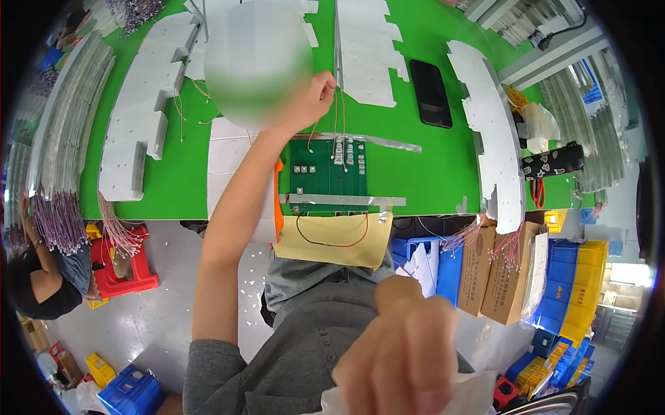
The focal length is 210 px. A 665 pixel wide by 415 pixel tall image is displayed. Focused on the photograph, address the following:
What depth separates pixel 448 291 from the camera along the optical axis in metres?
1.00

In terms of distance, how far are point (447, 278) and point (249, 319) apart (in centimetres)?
110.5

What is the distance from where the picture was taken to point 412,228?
1.10 metres

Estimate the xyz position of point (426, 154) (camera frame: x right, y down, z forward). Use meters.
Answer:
(0.180, -0.101, 0.352)

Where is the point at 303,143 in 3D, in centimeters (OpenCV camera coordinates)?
(-3.7, -10.3, 32.0)

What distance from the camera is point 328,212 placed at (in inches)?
12.67

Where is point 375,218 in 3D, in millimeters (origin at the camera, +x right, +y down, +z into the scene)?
(75, 13, 335)

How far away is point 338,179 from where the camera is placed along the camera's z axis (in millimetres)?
323

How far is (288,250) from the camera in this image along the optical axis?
364 mm

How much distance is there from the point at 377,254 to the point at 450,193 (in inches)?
7.17

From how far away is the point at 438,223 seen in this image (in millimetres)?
1153

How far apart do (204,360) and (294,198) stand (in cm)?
25.5

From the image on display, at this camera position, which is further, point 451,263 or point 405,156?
point 451,263

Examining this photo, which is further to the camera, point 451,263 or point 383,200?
point 451,263

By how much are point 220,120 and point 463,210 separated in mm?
468

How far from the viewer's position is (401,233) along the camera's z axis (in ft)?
3.57

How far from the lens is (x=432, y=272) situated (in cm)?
107.7

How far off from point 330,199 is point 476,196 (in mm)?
307

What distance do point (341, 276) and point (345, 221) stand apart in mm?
185

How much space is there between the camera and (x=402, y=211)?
1.120 feet
